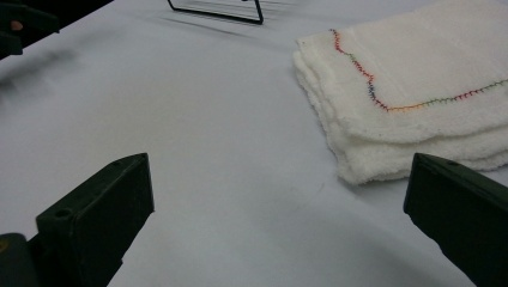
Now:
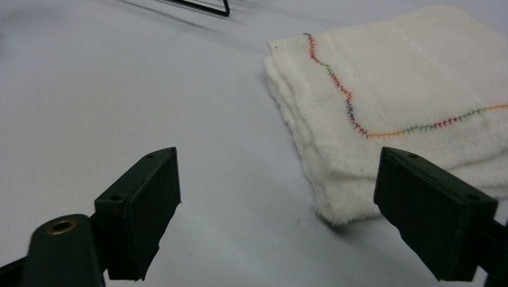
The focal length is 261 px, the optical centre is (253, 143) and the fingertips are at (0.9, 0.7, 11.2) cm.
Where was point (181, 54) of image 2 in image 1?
[220, 57]
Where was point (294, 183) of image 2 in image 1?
[318, 155]
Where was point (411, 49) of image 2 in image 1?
[433, 34]
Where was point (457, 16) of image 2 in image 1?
[482, 1]
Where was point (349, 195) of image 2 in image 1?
[368, 157]
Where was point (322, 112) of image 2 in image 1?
[345, 92]
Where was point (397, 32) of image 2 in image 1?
[419, 21]
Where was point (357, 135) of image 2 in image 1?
[378, 110]
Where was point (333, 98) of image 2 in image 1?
[356, 81]
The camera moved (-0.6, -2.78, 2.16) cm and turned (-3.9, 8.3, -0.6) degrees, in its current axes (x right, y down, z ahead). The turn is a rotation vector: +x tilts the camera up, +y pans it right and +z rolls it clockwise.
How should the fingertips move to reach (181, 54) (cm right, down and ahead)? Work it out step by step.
Same point in image 1: (220, 57)
Lens distortion: small
Without the rotation = (220, 57) rotated by (3.9, -8.3, 0.6) degrees = (180, 33)
Shift in y = 33 - 54 = -21 px
Pixels from centre = 33 - 143 = -110 px
Depth = (focal length · move down - pixels from centre · move ahead) / shift = (261 · (-2.78) - (-110) · 2.16) / (-21) = (-725.58 - (-237.6)) / (-21) = -487.98 / (-21) = 23.2 cm
Right of the camera = (x - centre x) · depth / focal length = (181 - 253) · 23.2 / 261 = -6.4 cm
Down from the camera = (y - centre y) · depth / focal length = (54 - 143) · 23.2 / 261 = -7.9 cm
Offset = (right, down, depth) - fingertips = (-6.4, -7.9, 23.2) - (0.9, 0.7, 11.2) = (-7.3, -8.6, 12.0) cm
If I closed now, would that point be between the fingertips? no
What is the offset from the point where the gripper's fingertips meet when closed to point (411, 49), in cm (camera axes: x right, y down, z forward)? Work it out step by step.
Same point in image 1: (433, 34)
Lens distortion: small
Without the rotation = (433, 34) rotated by (3.9, -8.3, 0.6) degrees = (387, 24)
Shift in y = 24 - 49 = -25 px
Pixels from centre = 24 - 143 = -119 px
Depth = (focal length · move down - pixels from centre · move ahead) / shift = (261 · (-2.78) - (-119) · 2.16) / (-25) = (-725.58 - (-257.04)) / (-25) = -468.54 / (-25) = 18.7 cm
Right of the camera = (x - centre x) · depth / focal length = (411 - 253) · 18.7 / 261 = 11.3 cm
Down from the camera = (y - centre y) · depth / focal length = (49 - 143) · 18.7 / 261 = -6.7 cm
Offset = (right, down, depth) - fingertips = (11.3, -6.7, 18.7) - (0.9, 0.7, 11.2) = (10.4, -7.4, 7.5) cm
If I closed now, would that point be between the fingertips? no
